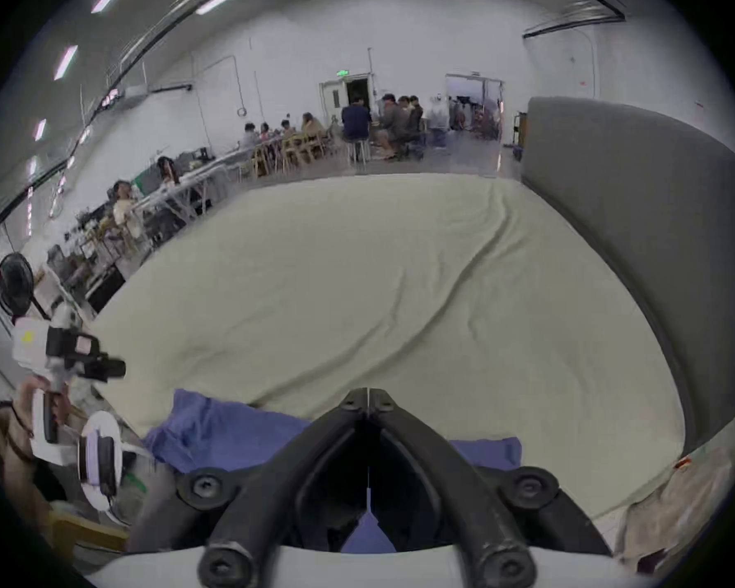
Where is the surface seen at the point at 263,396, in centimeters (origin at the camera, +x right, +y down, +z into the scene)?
(-17.2, 17.1, 34.3)

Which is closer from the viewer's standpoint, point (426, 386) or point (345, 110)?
point (426, 386)

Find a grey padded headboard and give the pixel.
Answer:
[640,211]

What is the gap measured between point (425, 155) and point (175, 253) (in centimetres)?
464.5

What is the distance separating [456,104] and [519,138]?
8.373ft

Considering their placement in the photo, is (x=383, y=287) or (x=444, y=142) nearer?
(x=383, y=287)

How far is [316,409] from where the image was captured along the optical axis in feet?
1.060

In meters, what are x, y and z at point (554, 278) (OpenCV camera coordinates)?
(0.472, -0.035, 0.467)

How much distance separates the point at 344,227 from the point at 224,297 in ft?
1.439

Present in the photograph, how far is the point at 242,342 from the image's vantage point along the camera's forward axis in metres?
0.437

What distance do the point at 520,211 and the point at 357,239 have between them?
65.8 centimetres

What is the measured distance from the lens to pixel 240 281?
1.976 ft

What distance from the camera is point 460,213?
2.507 feet

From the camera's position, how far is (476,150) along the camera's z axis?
4.624 meters

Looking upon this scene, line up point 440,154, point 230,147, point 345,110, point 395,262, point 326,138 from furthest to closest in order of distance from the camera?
point 230,147, point 326,138, point 440,154, point 345,110, point 395,262

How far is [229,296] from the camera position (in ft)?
1.836

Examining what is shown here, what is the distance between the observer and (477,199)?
0.860 meters

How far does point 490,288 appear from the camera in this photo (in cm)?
47.4
